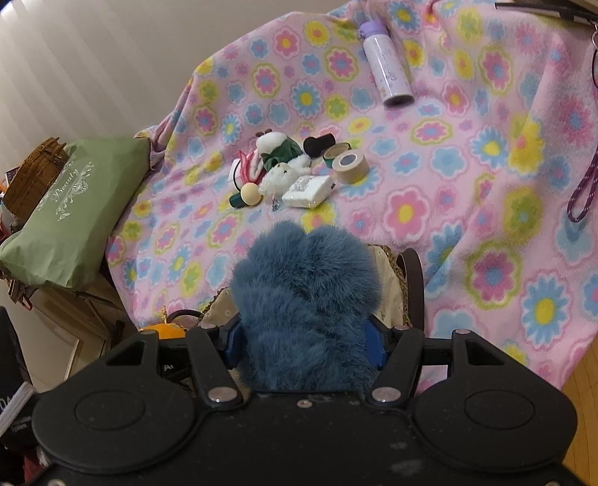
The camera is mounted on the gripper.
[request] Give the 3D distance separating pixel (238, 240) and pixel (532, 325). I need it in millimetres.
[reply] about 400 mm
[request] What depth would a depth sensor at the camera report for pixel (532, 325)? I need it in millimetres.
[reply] about 214 mm
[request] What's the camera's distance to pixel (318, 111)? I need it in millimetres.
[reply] about 534 mm
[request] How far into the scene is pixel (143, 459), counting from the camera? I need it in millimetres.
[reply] about 32 mm
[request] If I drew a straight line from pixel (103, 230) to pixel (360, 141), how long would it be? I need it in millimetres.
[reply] about 563 mm
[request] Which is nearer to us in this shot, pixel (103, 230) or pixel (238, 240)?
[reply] pixel (238, 240)
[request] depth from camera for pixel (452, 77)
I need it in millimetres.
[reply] about 339 mm
